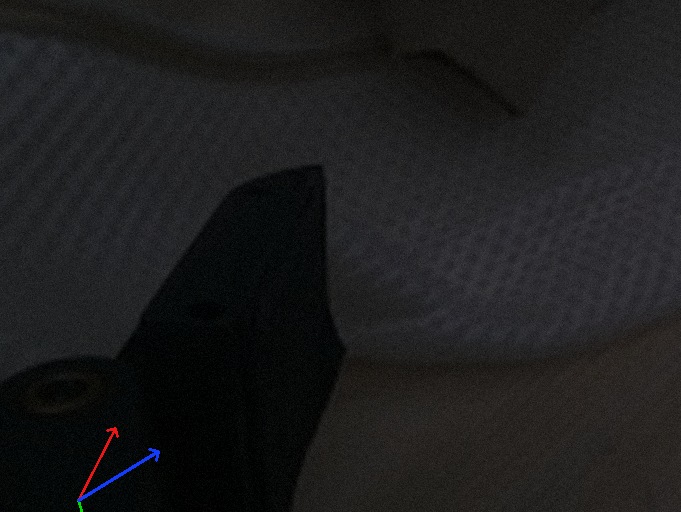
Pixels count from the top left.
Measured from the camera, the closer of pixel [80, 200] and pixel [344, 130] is pixel [80, 200].
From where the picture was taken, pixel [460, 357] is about 170 mm away.
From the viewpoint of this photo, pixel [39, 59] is 146 mm away.
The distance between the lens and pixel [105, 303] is 148 mm.
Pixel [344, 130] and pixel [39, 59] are 60 mm apart.
